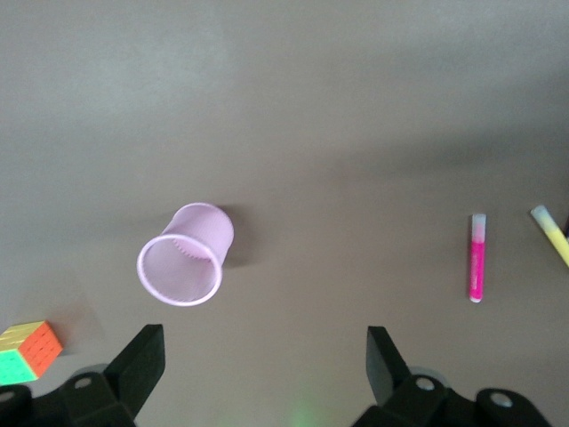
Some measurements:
required jaw opening for the pink cup (cm) = 8.3
the pink cup len (cm) = 12.5
d(the pink marker at pixel (478, 220), the pink cup at pixel (179, 264)) (cm) = 38.7
lens-to-pink marker distance (cm) = 43.6
